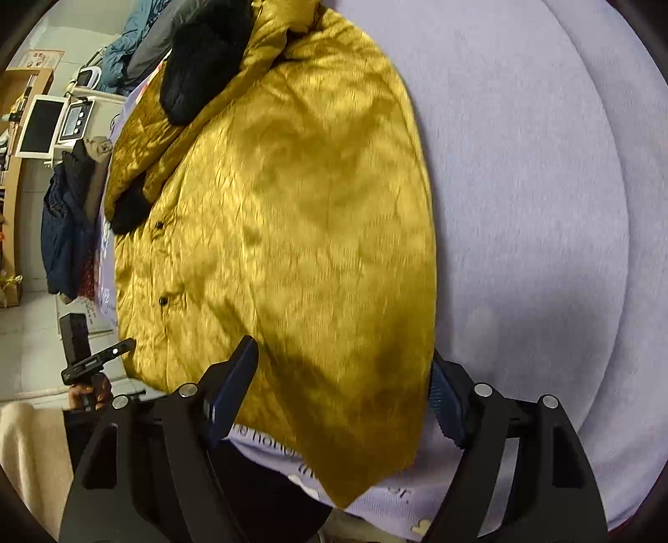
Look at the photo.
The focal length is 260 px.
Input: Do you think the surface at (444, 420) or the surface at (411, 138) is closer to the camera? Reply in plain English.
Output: From the camera's viewpoint, the closer of the surface at (444, 420) and the surface at (411, 138) is the surface at (444, 420).
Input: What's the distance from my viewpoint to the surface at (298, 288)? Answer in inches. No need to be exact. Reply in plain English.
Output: The photo places the surface at (298, 288) at a depth of 5 inches.
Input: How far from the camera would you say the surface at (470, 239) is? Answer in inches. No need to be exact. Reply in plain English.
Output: The surface at (470, 239) has a depth from the camera of 4 inches.
